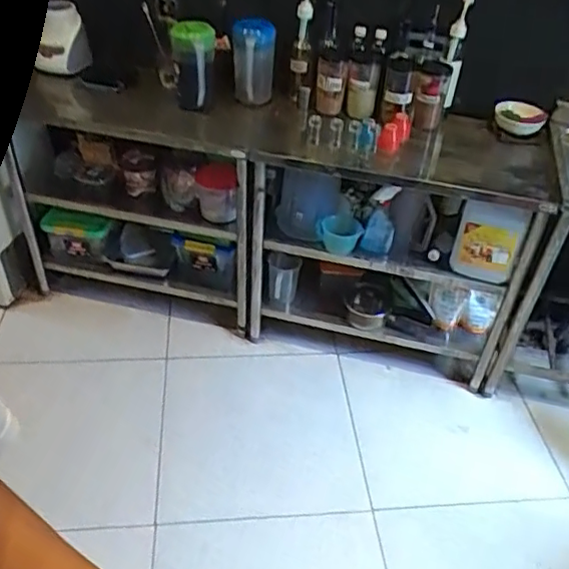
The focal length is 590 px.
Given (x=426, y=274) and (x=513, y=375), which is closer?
(x=426, y=274)

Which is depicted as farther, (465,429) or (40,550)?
(465,429)

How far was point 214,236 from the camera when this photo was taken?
183.5 cm

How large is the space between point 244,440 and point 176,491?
264mm

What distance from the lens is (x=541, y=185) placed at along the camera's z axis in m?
1.479

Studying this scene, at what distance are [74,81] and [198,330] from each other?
90.8 centimetres

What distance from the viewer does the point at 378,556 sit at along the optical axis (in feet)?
5.310

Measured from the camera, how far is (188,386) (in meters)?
2.001

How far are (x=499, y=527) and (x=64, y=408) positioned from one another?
1.352m

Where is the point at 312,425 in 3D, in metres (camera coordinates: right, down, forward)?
(0.088, 0.450, 1.877)

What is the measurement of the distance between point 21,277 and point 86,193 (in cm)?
37.9

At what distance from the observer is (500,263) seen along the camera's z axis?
1603 mm

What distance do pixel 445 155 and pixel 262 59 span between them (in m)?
0.540

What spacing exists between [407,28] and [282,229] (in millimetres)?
655

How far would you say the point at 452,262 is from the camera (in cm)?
170.8

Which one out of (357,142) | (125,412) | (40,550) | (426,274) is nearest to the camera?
(40,550)

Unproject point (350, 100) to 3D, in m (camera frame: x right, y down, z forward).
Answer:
(0.172, -0.483, 1.541)

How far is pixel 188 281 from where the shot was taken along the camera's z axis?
78.94 inches

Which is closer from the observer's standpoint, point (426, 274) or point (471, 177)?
point (471, 177)

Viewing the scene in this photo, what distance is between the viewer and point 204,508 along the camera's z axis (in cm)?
170.9

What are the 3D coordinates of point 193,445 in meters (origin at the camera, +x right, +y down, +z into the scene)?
(-0.290, 0.515, 1.880)

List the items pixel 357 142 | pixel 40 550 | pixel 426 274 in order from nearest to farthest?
pixel 40 550, pixel 357 142, pixel 426 274

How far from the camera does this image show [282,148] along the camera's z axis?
1660 mm
